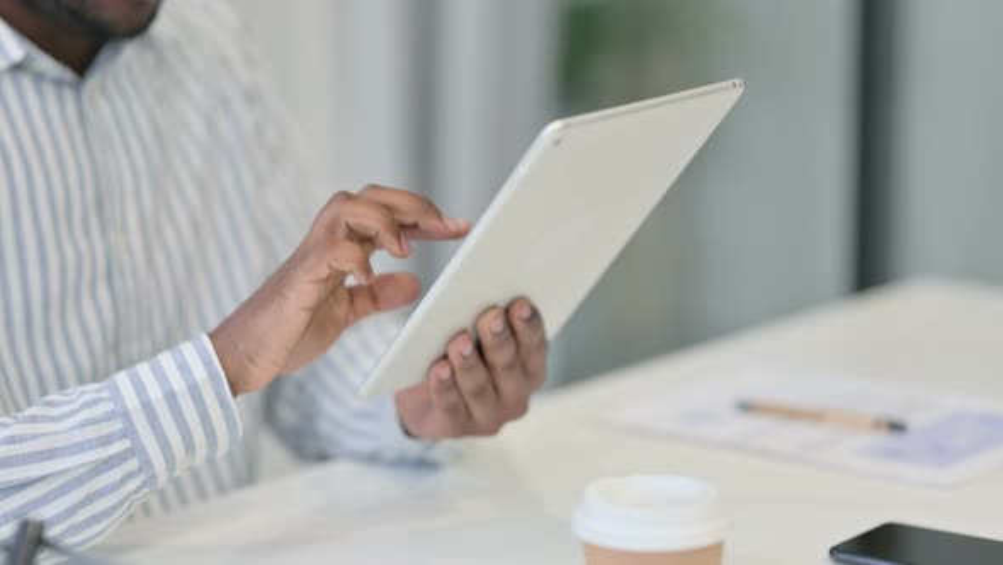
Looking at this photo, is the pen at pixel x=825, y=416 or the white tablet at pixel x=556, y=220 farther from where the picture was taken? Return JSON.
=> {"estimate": "pen"}
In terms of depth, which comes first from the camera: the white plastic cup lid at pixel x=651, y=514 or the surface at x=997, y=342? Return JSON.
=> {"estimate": "white plastic cup lid at pixel x=651, y=514"}
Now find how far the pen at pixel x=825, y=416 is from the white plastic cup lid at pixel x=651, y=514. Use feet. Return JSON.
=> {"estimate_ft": 1.8}
